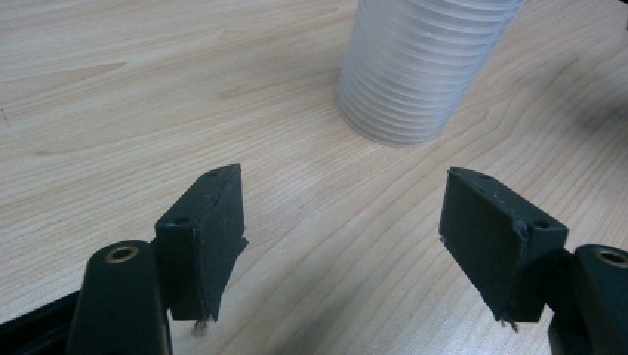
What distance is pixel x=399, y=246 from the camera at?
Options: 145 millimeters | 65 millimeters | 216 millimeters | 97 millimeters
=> 145 millimeters
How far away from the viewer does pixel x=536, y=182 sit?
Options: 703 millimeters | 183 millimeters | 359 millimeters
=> 183 millimeters
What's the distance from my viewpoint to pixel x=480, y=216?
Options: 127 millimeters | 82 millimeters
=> 82 millimeters
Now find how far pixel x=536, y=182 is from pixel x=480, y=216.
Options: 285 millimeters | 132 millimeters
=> 132 millimeters
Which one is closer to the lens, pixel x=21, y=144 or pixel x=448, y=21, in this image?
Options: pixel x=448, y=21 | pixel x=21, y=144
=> pixel x=448, y=21
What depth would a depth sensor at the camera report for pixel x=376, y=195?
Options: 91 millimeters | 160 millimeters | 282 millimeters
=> 160 millimeters
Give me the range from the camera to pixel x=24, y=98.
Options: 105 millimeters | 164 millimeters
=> 164 millimeters
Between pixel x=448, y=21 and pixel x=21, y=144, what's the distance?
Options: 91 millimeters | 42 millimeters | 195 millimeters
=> 195 millimeters
